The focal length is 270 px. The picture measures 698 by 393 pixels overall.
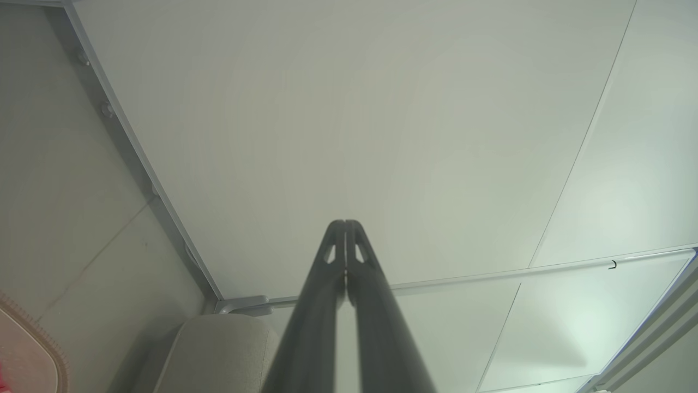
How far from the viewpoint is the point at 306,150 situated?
640mm

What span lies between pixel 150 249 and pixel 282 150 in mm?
460

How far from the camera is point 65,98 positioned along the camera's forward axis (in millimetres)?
501

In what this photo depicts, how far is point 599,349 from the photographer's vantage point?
3.804ft

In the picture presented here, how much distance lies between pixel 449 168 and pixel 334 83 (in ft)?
1.16

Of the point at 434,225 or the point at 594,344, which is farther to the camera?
the point at 594,344

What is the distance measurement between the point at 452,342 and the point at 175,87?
1.29 meters

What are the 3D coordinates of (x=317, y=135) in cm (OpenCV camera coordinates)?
(-6.8, -12.6, 61.8)

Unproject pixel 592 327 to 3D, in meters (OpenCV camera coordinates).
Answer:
(1.031, 0.578, 1.062)

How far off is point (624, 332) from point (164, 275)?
5.990ft

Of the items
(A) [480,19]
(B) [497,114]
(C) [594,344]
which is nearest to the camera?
(A) [480,19]

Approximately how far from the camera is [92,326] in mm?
510

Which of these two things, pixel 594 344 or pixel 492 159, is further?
pixel 594 344

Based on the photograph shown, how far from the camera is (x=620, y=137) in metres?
0.63

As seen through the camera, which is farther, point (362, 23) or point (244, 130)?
point (244, 130)

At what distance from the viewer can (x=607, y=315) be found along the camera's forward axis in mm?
1024

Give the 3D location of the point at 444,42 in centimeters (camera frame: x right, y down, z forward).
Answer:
(19.1, -28.9, 51.7)

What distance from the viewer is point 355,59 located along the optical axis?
52.9cm

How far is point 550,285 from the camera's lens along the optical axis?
0.91 meters

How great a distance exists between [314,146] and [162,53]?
351mm

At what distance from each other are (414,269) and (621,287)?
80.5 centimetres

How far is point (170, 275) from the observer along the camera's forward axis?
777 millimetres

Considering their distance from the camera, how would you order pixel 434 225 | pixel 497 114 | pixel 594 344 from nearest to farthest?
pixel 497 114 < pixel 434 225 < pixel 594 344
